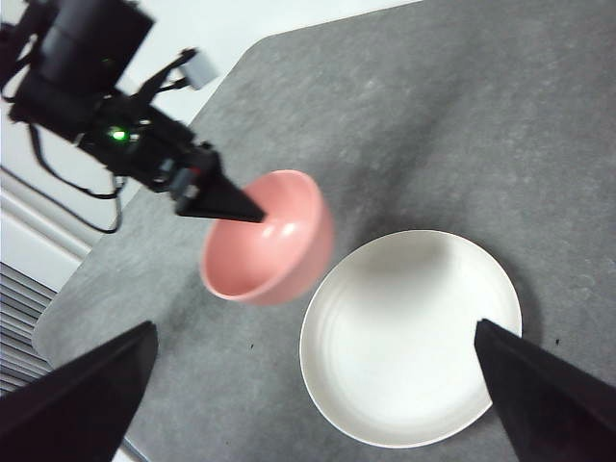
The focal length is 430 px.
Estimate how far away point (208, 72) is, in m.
0.363
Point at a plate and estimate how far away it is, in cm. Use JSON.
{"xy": [392, 371], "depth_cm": 38.2}
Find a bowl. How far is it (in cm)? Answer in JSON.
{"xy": [255, 264], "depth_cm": 44.4}
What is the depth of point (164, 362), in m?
0.542
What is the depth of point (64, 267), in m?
1.458
